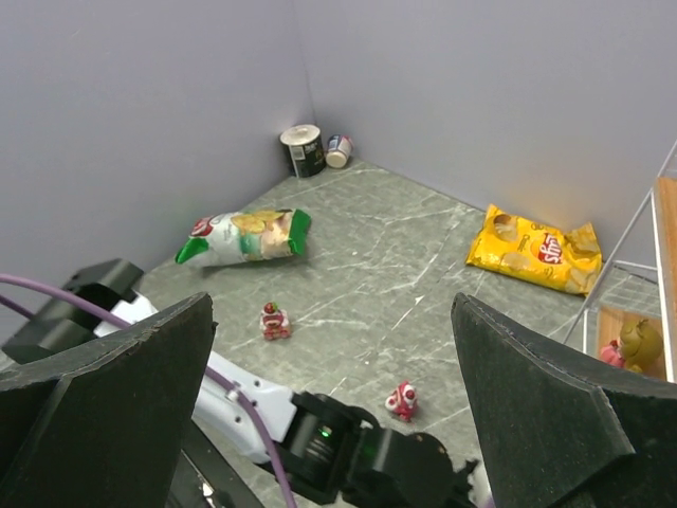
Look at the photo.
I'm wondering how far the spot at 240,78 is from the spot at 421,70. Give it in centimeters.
39.4
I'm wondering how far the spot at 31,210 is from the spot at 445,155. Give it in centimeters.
81.0
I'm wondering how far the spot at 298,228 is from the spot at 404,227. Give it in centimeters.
23.3
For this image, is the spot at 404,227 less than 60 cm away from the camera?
no
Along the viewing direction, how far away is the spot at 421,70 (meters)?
0.826
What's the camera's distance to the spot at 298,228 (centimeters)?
87.8
